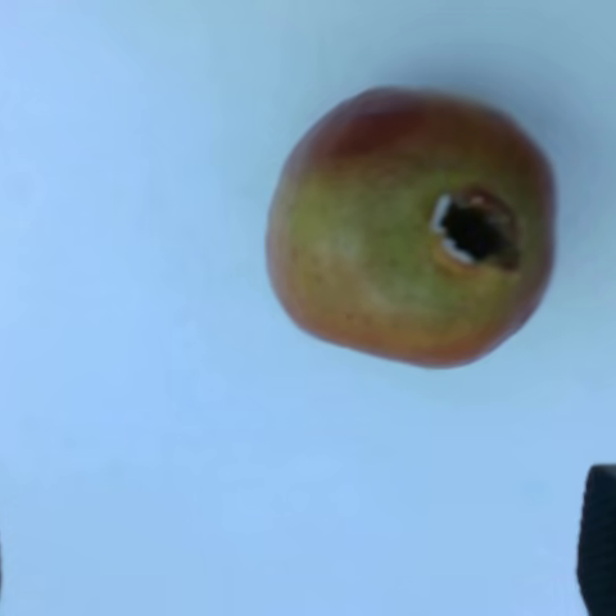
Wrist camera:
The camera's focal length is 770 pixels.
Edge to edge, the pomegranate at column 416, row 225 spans 7 cm.
